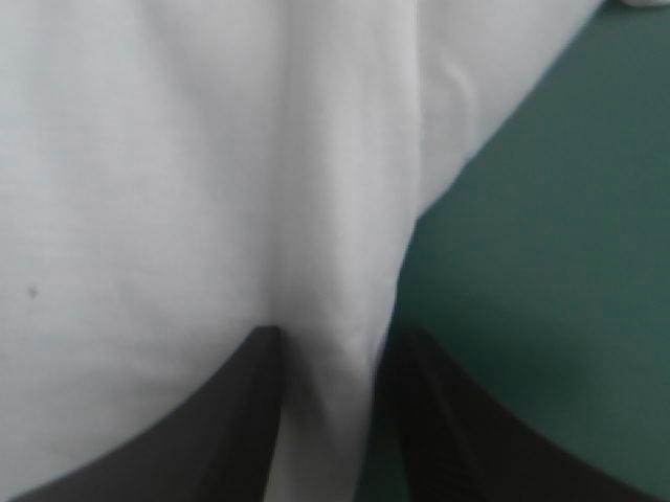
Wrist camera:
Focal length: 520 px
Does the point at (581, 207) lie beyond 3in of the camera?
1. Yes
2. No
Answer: 1.
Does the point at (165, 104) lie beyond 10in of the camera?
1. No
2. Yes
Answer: 1.
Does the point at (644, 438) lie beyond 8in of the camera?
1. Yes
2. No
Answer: 2.
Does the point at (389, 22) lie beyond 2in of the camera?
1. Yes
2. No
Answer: 1.
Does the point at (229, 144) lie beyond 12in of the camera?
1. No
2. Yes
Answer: 1.
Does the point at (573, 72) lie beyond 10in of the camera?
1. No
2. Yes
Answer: 1.
